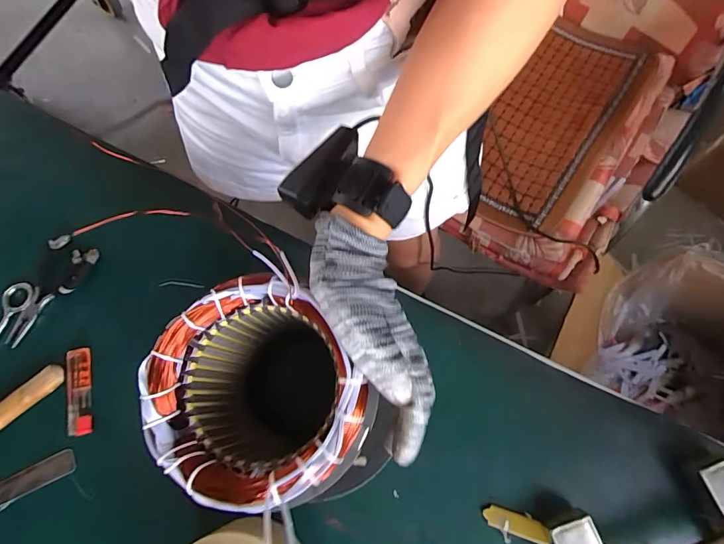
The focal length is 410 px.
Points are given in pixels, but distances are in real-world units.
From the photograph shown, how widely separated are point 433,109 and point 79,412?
1.414 ft

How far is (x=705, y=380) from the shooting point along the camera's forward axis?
903 millimetres

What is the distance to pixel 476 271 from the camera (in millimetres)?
1204

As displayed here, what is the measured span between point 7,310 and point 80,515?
22.6 centimetres

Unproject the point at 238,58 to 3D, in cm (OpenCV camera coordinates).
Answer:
(-9.2, -15.8, 30.2)

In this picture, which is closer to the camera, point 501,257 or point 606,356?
point 501,257

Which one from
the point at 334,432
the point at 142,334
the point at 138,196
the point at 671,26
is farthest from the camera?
the point at 671,26

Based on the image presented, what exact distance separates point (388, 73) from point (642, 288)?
29.26 inches

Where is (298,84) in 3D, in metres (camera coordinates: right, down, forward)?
(-0.051, -0.150, 0.326)

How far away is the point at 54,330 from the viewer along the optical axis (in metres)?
0.44

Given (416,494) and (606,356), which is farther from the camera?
(606,356)

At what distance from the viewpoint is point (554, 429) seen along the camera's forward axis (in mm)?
399

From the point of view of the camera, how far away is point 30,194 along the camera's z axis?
51.0cm

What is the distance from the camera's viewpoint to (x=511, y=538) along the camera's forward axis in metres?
0.36

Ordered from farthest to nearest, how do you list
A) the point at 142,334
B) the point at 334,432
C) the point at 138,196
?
1. the point at 138,196
2. the point at 142,334
3. the point at 334,432

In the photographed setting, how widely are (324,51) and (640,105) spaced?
2.180 feet

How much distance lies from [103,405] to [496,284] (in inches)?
39.41

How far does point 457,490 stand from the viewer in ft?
1.26

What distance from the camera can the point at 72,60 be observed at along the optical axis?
126.3 centimetres

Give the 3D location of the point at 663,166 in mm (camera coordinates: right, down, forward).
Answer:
(436, -152, 588)

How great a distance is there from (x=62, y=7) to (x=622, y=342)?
1.84 metres

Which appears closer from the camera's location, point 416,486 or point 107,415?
point 416,486

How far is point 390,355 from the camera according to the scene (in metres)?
0.24
